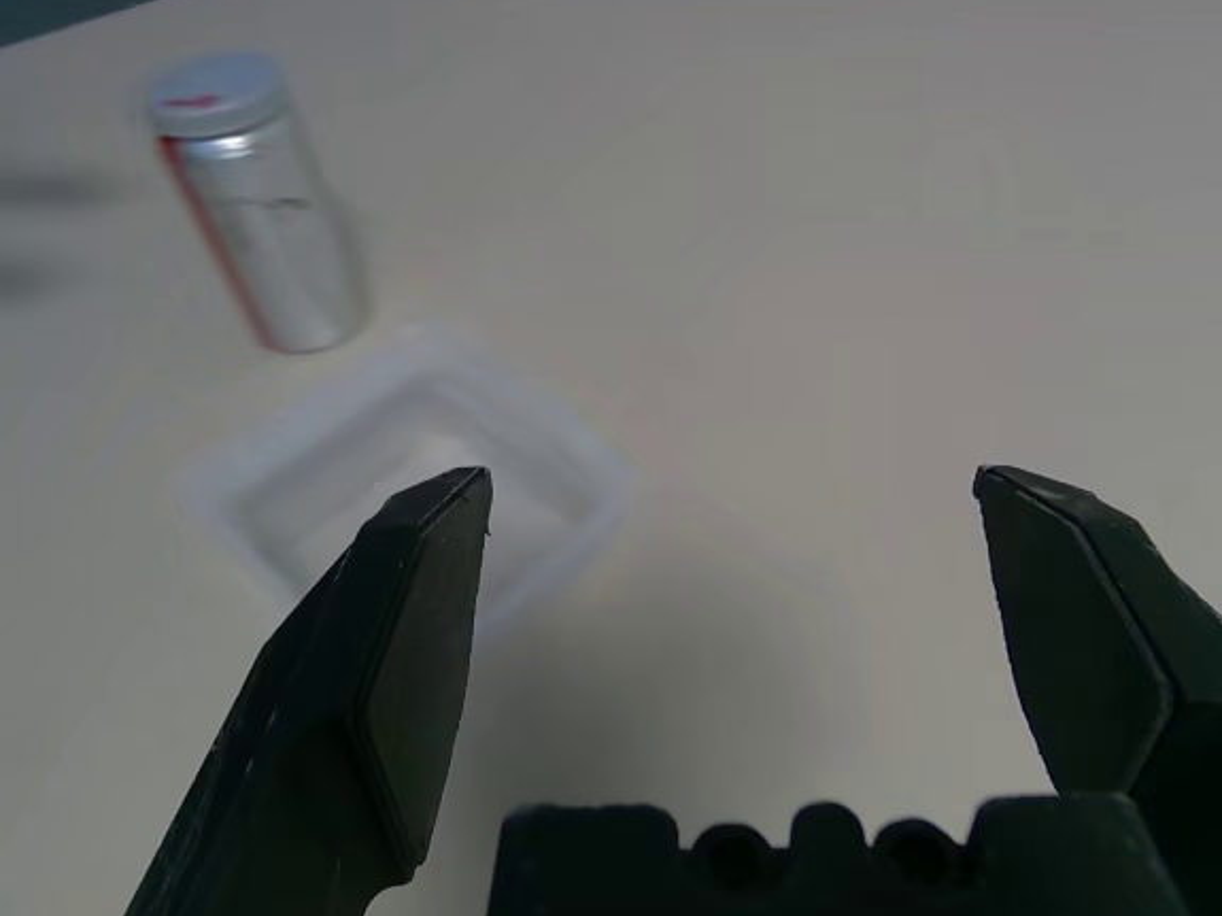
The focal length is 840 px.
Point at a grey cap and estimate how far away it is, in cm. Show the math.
Location: (215, 96)
Opposite edges: (152, 107), (283, 81)
Apparent size = √((283 - 152)² + (107 - 81)²) = 134 px
True size ≈ 4.5 cm
Distance = focal length × true size / apparent size = 840 × 4.5 / 134 = 28.2 cm
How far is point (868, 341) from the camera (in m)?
0.360
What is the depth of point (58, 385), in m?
0.366
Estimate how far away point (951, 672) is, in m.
0.254
